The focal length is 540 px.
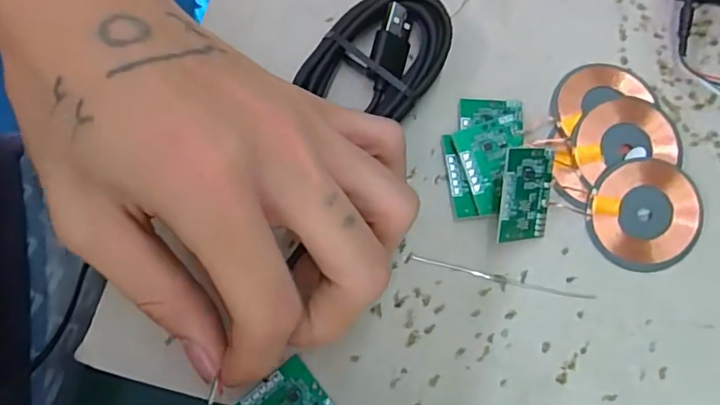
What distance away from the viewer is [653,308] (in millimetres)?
199

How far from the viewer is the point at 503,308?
19.9cm

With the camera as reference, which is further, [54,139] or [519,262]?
[519,262]

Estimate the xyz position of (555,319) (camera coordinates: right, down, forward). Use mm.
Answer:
(72, 43, 198)

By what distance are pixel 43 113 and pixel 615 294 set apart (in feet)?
0.652

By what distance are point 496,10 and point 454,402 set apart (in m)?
0.158

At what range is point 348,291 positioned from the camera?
0.506 ft

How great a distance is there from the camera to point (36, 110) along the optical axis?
5.94 inches

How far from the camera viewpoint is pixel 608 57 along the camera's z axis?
0.220 metres

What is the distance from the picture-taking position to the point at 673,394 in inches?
7.58

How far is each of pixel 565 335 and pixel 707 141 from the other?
0.317 feet

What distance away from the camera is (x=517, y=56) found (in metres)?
0.222

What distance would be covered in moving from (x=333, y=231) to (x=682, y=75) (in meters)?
0.164

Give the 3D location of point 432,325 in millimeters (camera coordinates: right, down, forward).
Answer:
(26, 45, 197)

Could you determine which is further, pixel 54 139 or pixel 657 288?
pixel 657 288

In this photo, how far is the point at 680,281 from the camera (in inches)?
7.91

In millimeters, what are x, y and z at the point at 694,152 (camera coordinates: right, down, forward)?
(131, -20, 211)

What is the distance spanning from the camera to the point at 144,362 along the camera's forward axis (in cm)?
19.3

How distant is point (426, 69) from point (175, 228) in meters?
0.115
